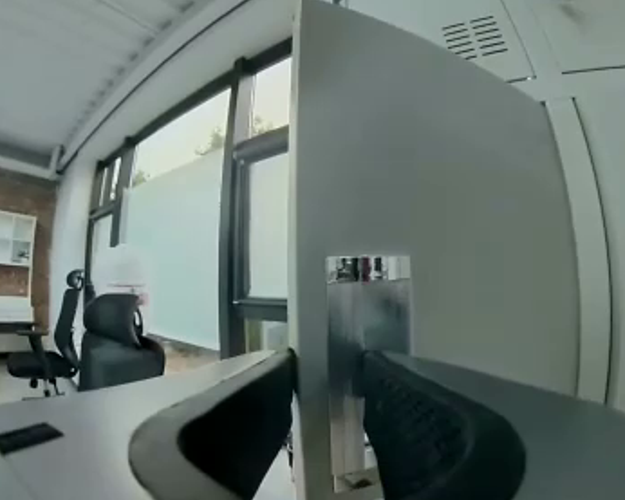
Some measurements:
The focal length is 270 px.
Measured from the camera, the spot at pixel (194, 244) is 171.7 cm away.
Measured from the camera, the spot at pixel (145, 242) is 209.6 cm away.
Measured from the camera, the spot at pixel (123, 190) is 241.6 cm away.
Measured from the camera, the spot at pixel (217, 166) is 165.6 cm away.
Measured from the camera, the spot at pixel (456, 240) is 12.4 cm away.
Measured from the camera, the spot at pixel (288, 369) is 10.1 cm away.
